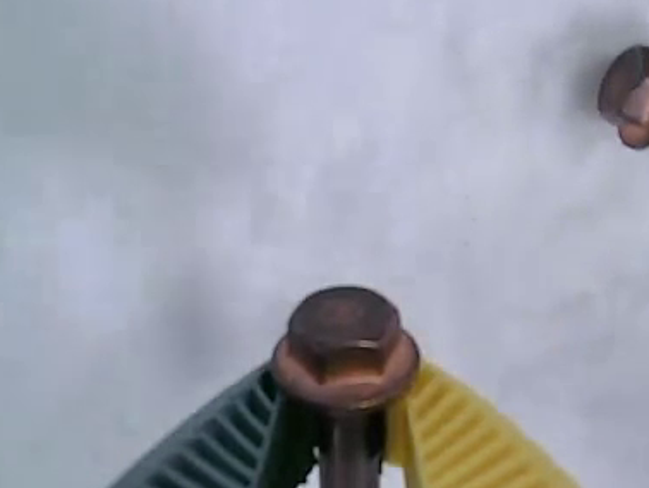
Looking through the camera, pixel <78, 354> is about 18.4 cm away.
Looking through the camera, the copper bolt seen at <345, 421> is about 11.2 cm away.
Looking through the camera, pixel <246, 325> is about 17.8 cm away.
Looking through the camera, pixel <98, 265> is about 17.1 cm away.
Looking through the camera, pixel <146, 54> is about 14.6 cm away.
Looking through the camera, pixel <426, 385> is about 11.5 cm away.
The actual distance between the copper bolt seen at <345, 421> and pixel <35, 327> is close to 9.7 cm.
